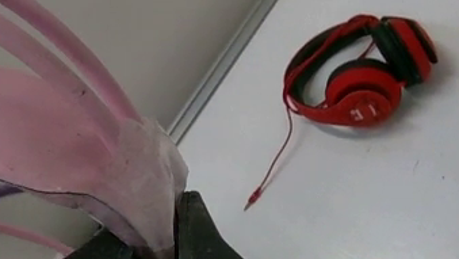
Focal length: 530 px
Grasp planning: width of the headphones at (x=366, y=87)? Roughly is fine.

7 inches

How far away from the viewer does the headphones at (x=366, y=87) sit? Roughly is fine.

25 inches

